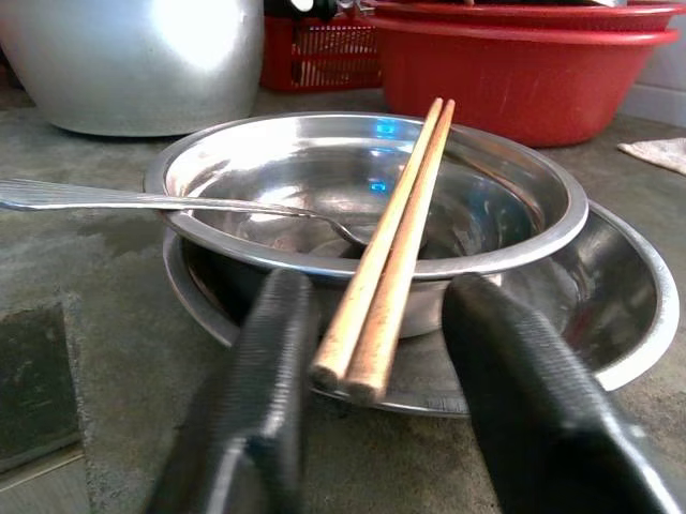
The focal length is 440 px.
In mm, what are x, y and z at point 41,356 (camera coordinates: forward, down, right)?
(174, 42, -121)

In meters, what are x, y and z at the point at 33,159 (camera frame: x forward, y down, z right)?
(0.305, -0.066, -0.218)

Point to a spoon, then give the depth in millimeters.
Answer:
(130, 198), 125 millimeters

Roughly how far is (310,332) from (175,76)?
302 millimetres

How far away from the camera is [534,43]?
0.308 meters

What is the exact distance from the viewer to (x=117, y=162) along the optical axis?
1.004ft

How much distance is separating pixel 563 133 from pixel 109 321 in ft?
1.200

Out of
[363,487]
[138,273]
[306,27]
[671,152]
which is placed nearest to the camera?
[363,487]

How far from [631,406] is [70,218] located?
10.34 inches

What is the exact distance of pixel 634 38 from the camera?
1.021ft

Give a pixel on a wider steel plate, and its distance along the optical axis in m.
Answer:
[638, 311], 0.141 m

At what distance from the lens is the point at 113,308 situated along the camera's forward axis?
0.168 m

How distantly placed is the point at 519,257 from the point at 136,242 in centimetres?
17.6

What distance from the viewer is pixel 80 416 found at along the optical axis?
0.419 ft

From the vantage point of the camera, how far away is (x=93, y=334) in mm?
155

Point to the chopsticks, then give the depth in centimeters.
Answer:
[391,251], 11.5 centimeters

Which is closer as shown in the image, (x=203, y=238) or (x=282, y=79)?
(x=203, y=238)

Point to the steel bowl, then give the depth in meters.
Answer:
(505, 231), 0.172 meters

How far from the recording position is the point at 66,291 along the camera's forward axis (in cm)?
17.6

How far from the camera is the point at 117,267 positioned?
0.633ft

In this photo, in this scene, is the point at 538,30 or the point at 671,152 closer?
the point at 538,30
